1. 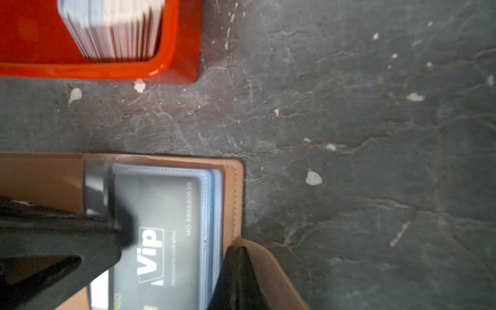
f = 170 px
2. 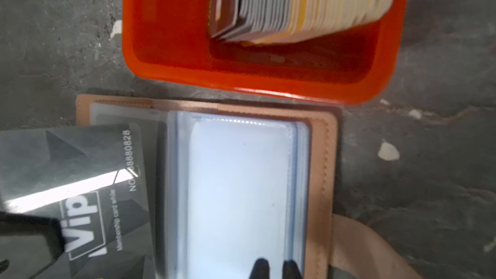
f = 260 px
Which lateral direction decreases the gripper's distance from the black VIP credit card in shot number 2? left
